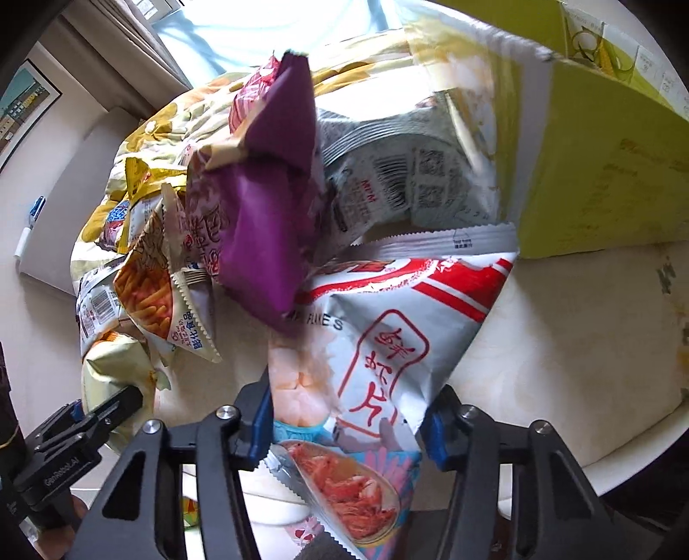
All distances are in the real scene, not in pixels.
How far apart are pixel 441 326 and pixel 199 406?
0.17 m

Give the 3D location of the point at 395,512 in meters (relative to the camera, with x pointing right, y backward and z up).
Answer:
(0.016, -0.061, -0.070)

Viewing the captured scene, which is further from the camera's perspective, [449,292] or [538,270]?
[538,270]

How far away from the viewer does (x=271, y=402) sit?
0.09 metres

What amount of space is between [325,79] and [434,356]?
0.86 metres

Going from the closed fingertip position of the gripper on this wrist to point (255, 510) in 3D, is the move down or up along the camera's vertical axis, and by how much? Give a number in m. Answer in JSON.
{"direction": "down", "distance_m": 0.097}

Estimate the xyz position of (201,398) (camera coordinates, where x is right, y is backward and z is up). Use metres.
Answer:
(-0.099, -0.151, -0.072)

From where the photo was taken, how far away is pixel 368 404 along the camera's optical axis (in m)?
0.07

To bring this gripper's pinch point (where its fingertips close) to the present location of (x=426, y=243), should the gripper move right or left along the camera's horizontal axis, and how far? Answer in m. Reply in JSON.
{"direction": "right", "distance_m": 0.026}

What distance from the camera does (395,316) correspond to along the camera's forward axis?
77 mm

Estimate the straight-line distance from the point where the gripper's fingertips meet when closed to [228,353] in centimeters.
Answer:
8.2

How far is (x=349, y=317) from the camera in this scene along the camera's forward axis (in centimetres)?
8.1

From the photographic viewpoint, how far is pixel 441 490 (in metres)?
0.09

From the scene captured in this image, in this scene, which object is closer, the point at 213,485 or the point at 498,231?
the point at 213,485

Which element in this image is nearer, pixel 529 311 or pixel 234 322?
pixel 529 311

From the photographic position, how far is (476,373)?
0.364 feet

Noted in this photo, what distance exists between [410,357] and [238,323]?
0.12 meters

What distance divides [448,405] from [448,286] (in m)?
0.04

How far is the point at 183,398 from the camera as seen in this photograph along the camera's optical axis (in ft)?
0.51

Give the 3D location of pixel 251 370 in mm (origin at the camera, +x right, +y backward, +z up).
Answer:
(-57, -147, -47)

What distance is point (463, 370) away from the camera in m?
0.11

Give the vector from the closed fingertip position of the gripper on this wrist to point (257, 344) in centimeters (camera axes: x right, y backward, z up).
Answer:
(-5.5, -2.4, 0.5)

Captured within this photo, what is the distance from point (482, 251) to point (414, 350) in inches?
1.51

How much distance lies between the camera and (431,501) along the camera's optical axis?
93 millimetres

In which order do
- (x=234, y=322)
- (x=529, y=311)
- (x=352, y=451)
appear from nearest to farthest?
1. (x=352, y=451)
2. (x=529, y=311)
3. (x=234, y=322)

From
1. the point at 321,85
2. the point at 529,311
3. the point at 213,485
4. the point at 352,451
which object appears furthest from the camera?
the point at 321,85

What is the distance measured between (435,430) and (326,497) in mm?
42
